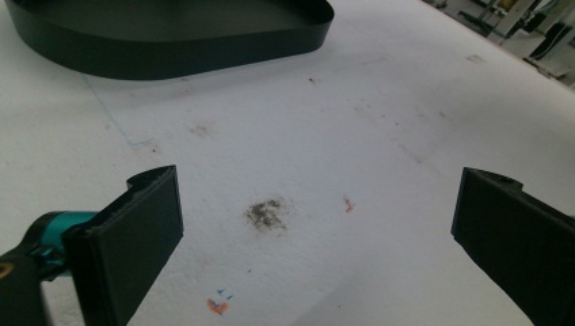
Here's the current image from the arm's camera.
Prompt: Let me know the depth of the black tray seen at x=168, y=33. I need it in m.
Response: roughly 0.261 meters

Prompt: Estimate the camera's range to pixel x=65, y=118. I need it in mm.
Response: roughly 171 millimeters

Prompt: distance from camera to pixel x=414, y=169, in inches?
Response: roughly 9.2 inches

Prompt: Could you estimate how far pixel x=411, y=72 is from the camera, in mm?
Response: roughly 359 millimeters

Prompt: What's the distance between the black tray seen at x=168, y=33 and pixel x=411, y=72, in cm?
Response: roughly 27.6 centimeters

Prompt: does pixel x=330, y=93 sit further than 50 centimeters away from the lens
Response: no

